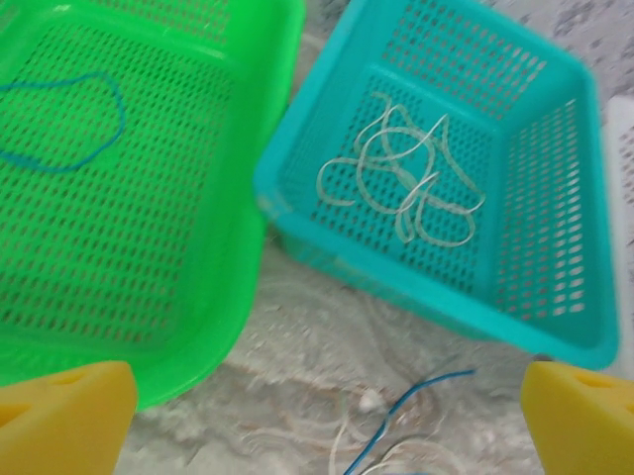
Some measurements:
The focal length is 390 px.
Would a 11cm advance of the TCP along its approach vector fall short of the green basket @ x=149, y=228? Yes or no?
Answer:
Yes.
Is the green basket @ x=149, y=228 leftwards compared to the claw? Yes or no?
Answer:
Yes.
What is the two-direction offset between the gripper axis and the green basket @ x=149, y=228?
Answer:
Left 13.6cm, down 4.9cm.
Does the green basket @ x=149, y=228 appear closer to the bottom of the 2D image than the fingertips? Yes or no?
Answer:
No.
